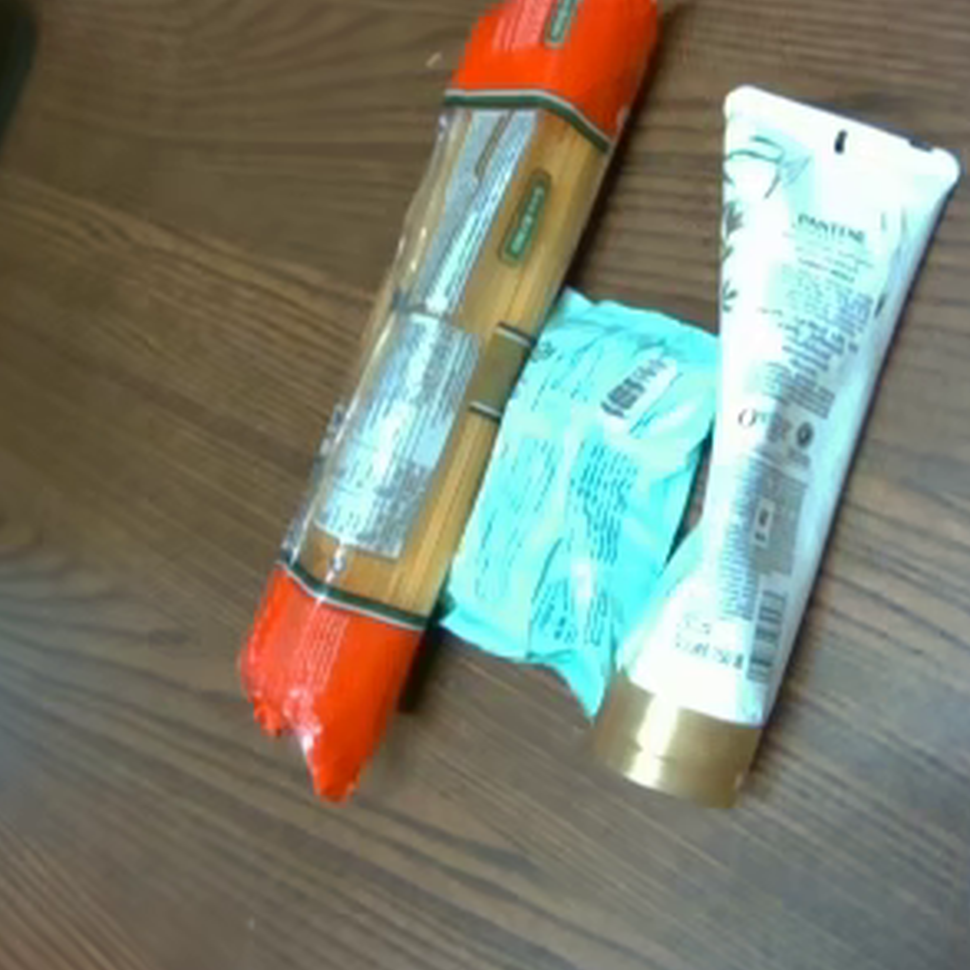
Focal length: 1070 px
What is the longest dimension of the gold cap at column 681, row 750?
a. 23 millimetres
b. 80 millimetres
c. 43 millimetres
c.
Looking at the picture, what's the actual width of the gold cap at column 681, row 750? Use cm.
2.4 centimetres
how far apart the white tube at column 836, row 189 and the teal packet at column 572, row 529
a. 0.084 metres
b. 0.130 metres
b.
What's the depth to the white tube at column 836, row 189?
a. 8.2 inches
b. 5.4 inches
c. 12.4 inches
c.
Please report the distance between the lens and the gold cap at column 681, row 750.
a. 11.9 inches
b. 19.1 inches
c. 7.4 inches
a.
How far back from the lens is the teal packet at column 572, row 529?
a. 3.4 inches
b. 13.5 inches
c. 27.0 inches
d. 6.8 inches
b.
